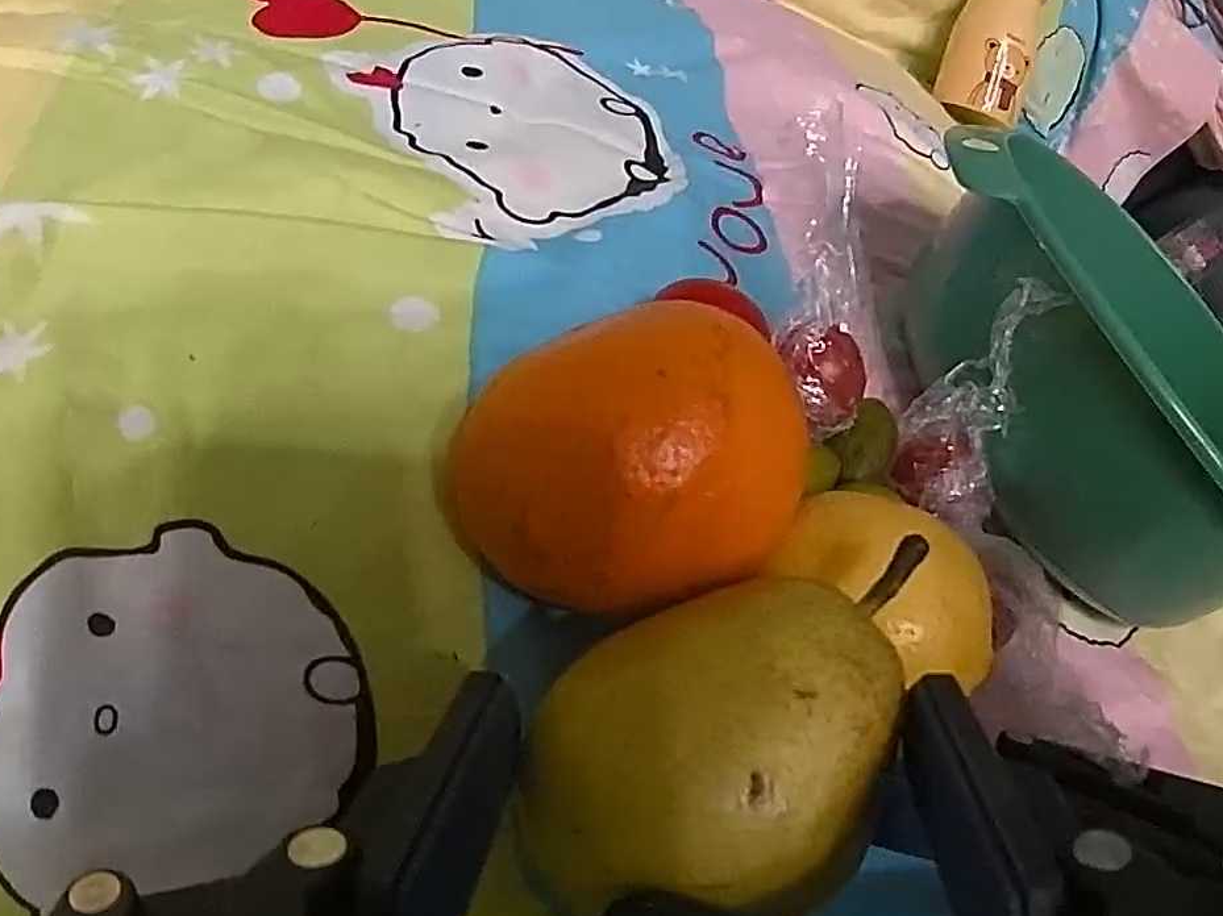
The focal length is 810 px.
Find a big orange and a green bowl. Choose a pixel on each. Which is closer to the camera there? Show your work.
Big orange: at (627, 467), depth ~ 12.5 cm
Green bowl: at (1147, 474), depth ~ 20.2 cm
Depths: 12.5 < 20.2
Closer to the camera: big orange
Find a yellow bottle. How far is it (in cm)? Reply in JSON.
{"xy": [985, 58], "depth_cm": 51.1}
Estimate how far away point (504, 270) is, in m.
0.196
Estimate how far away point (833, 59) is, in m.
0.446
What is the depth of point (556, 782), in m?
0.106
